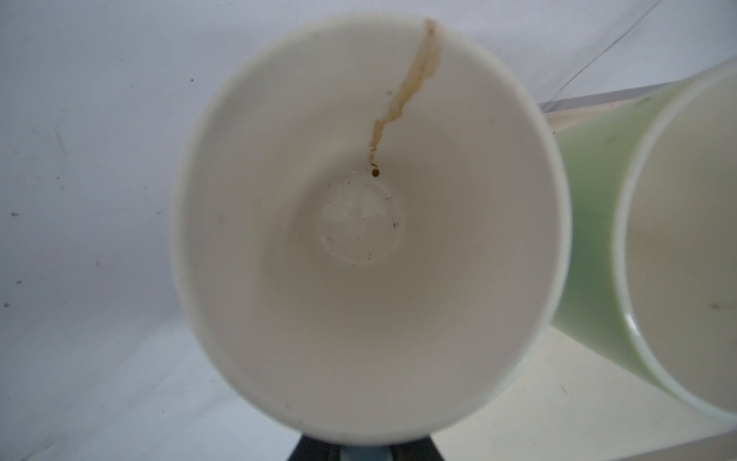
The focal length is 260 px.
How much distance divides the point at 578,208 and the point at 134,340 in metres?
0.220

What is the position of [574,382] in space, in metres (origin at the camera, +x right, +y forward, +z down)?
(0.136, 0.168, 0.096)

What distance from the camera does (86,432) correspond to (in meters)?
0.152

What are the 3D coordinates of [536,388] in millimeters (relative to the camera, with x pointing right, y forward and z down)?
(110, 166, 99)

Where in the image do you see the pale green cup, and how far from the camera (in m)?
[590, 239], 0.064 m

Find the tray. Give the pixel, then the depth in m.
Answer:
(598, 399), 0.169 m

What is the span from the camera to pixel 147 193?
5.90 inches

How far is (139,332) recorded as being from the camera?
152mm

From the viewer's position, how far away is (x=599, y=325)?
0.068m

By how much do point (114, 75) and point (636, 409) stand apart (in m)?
0.377

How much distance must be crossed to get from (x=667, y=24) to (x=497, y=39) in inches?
4.45

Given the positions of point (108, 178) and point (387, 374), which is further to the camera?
point (108, 178)

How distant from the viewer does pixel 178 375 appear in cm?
15.4

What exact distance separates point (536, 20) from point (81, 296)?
12.33 inches

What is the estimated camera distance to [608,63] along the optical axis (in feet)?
0.536

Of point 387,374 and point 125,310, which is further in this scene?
point 125,310

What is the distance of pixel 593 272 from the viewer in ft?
0.210

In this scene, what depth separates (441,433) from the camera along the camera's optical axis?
0.164 metres
